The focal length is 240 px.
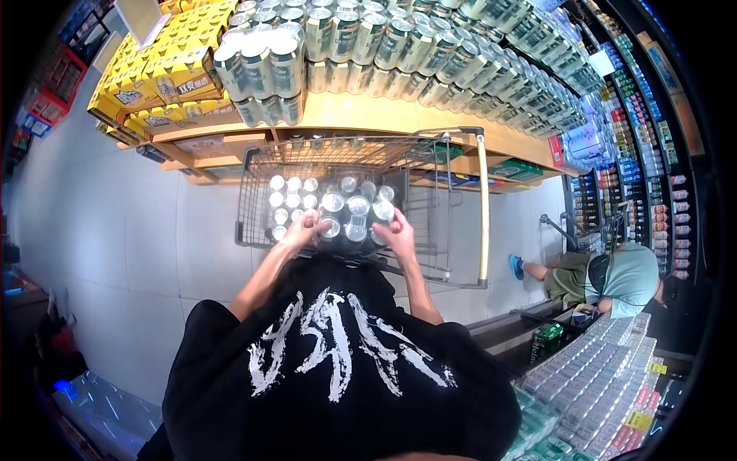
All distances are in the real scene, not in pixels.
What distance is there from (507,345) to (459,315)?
45.2 centimetres

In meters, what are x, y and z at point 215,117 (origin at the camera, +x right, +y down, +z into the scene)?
(-0.448, -0.344, 0.565)

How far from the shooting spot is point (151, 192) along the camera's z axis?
4.319 feet

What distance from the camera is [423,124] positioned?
2.542 ft

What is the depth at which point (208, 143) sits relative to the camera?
30.16 inches

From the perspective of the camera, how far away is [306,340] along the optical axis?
0.286 metres

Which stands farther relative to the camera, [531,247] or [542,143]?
[531,247]

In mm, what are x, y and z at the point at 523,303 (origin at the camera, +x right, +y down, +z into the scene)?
(1474, 671, 1676)

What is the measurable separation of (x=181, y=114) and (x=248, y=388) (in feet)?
2.382

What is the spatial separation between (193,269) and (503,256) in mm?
2362

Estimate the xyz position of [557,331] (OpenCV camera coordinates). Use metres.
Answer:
(1.338, 0.696, 1.057)

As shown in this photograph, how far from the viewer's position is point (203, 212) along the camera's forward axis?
1.211m

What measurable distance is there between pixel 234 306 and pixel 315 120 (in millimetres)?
610

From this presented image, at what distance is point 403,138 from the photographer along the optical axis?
75.1 centimetres

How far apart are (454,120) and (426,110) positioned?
132mm

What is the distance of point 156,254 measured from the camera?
4.276 ft

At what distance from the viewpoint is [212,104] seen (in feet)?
1.606

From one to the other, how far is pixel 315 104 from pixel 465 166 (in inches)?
33.77

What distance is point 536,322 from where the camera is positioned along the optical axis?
1.348m
